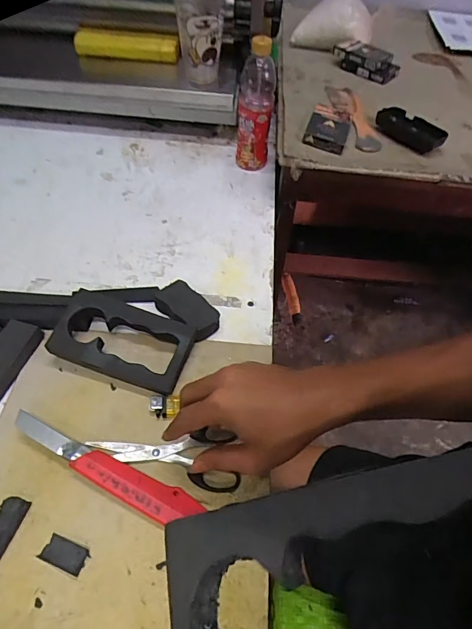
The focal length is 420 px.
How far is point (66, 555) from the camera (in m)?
0.351
